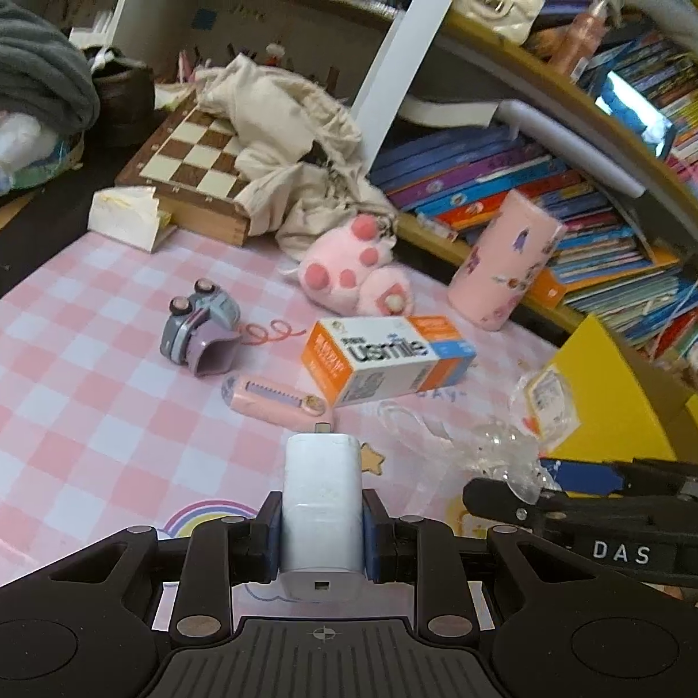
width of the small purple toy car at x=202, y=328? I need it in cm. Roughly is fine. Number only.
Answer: 5
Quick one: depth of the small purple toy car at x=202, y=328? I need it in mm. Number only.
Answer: 262
